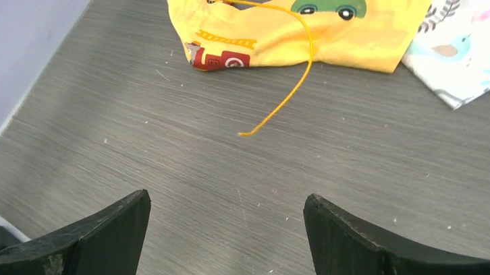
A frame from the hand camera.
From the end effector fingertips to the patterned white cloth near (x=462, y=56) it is 32.8 cm.
